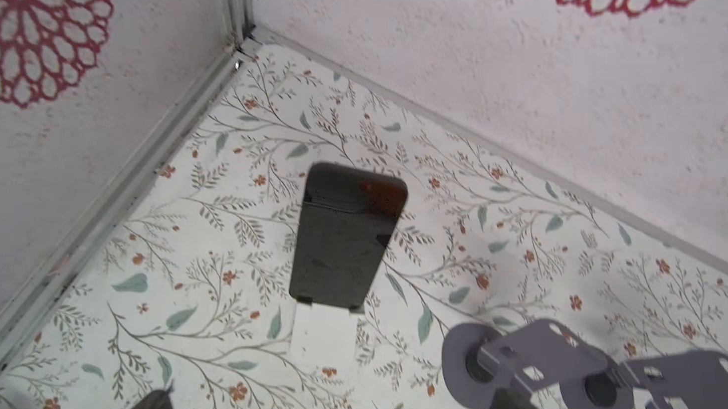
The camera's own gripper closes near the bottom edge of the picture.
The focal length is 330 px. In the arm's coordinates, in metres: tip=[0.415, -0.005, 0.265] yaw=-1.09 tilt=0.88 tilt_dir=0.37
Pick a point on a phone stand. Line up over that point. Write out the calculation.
Phone stand: pixel (699, 385)
Spot straight below the gripper: (310, 380)
Offset right in the picture ≈ 0.322 m
Offset up in the picture ≈ -0.006 m
Picture right, in the arm's axes = (cos(yaw), sin(yaw)) = (cos(-1.09), sin(-1.09)) = (0.462, -0.887)
Picture up, in the arm's axes = (-sin(yaw), cos(yaw)) = (0.887, 0.462)
Move = offset right × picture right + offset up × picture up = 0.322 × (0.462, -0.887) + (-0.006) × (0.887, 0.462) = (0.143, -0.288) m
Target = tip + move = (0.415, -0.005) + (0.143, -0.288) = (0.558, -0.293) m
Distance to move = √(0.143² + (-0.288)²) = 0.322 m
Lined up before the move (within 0.02 m)? 0.322 ≥ 0.02, so no
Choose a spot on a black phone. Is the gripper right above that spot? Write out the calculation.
Black phone: pixel (353, 203)
Spot straight below the gripper: (310, 380)
Offset right in the picture ≈ 0.021 m
Offset up in the picture ≈ 0.109 m
Picture right, in the arm's axes = (cos(yaw), sin(yaw)) = (cos(-1.09), sin(-1.09)) = (0.462, -0.887)
Picture up, in the arm's axes = (-sin(yaw), cos(yaw)) = (0.887, 0.462)
Move = offset right × picture right + offset up × picture up = 0.021 × (0.462, -0.887) + 0.109 × (0.887, 0.462) = (0.106, 0.032) m
Target = tip + move = (0.415, -0.005) + (0.106, 0.032) = (0.521, 0.027) m
Distance to move = √(0.106² + 0.032²) = 0.111 m
Lined up (within 0.02 m)? 0.111 ≥ 0.02, so no
